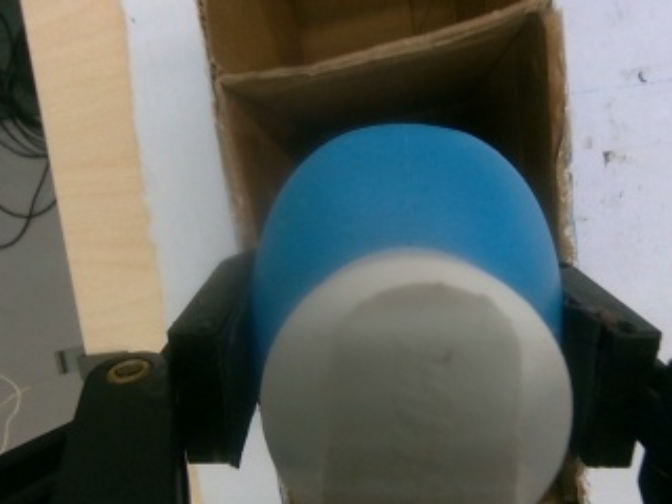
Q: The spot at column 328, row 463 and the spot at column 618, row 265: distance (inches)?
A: Approximately 11.1 in
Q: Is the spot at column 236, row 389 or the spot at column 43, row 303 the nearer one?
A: The spot at column 236, row 389
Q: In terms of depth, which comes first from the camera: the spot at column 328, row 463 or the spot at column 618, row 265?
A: The spot at column 328, row 463
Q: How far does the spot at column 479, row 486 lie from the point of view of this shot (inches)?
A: Approximately 2.3 in
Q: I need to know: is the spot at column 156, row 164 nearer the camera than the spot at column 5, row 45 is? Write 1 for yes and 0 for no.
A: 1
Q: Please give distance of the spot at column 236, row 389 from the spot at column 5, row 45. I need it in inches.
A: Approximately 49.0 in
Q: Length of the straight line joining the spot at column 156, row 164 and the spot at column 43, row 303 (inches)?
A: Approximately 40.0 in
